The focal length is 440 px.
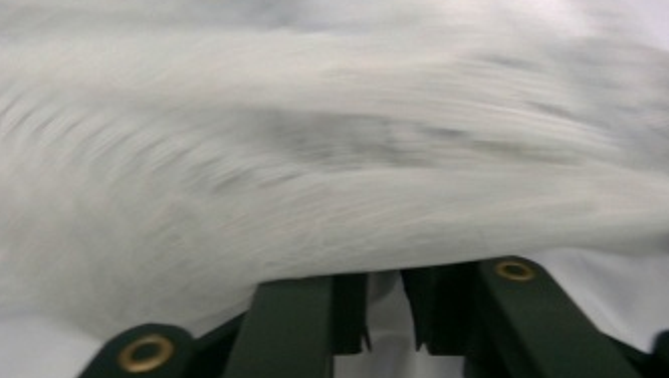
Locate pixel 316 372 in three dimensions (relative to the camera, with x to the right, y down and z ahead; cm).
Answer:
(-0.2, 2.2, 5.2)

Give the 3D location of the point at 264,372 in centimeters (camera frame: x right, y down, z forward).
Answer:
(-0.8, 2.2, 5.1)

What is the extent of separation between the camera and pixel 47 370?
0.467 feet

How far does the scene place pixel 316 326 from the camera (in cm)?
6.1

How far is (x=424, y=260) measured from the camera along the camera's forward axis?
8.4 cm

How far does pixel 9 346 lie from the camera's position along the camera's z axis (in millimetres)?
148

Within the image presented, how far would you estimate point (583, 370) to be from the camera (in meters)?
0.050

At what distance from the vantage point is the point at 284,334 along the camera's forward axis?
5.9cm

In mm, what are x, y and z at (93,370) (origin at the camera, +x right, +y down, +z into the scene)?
(-30, 23, 54)

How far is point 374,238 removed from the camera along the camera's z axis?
0.274 ft

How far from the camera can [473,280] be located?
76 millimetres

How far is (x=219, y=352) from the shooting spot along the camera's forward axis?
6.3 centimetres
